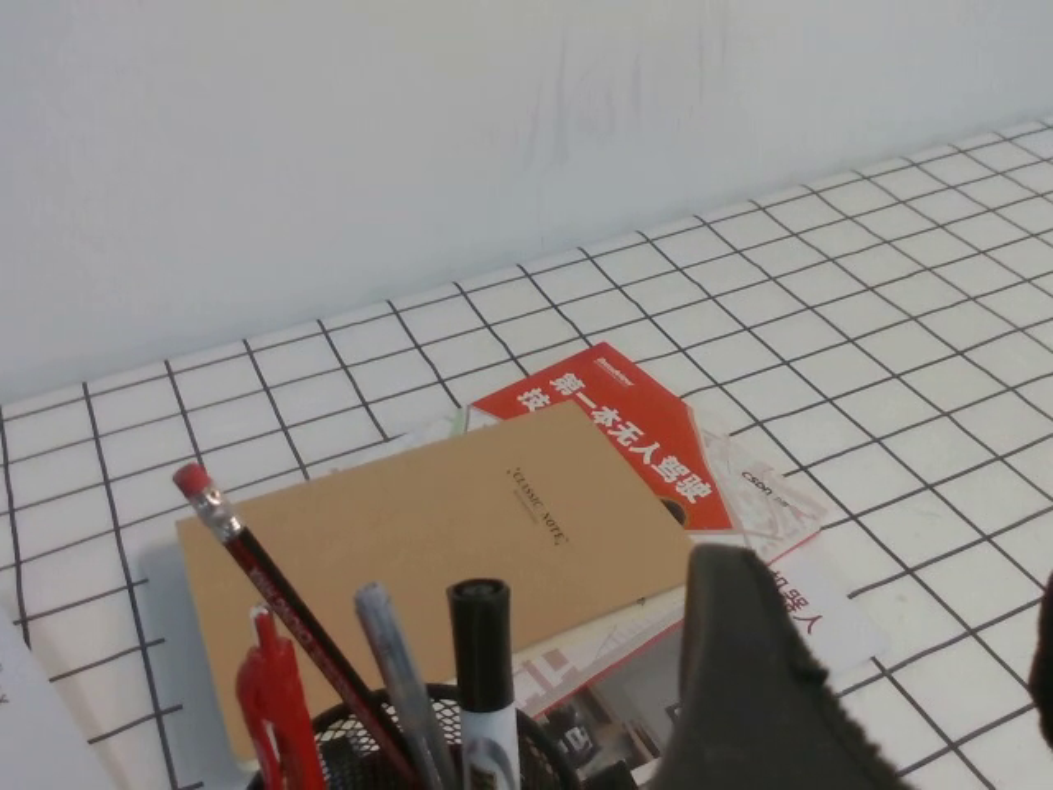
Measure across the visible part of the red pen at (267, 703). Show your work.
Physical span ≈ 1.5 cm
Edges: (242, 709), (301, 695)
Span in pixels = √((301 − 242)² + (709 − 695)²) = 61 px
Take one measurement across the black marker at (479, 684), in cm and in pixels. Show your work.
Physical span ≈ 1.3 cm
Edges: (459, 686), (512, 683)
Span in pixels = √((512 − 459)² + (686 − 683)²) = 53 px
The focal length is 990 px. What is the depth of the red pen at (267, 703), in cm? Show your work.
Depth = focal length × physical span ÷ span in pixels = 990 × 1.5 ÷ 61 = 24.3 cm
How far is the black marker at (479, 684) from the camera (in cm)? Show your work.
Depth = focal length × physical span ÷ span in pixels = 990 × 1.3 ÷ 53 = 24.3 cm
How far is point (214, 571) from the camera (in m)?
0.429
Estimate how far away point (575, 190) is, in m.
0.641
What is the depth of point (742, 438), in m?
0.513
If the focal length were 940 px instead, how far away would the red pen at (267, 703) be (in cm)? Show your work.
Depth = focal length × physical span ÷ span in pixels = 940 × 1.5 ÷ 61 = 23.1 cm
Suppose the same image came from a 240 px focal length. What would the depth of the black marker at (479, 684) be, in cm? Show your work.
Depth = focal length × physical span ÷ span in pixels = 240 × 1.3 ÷ 53 = 5.9 cm
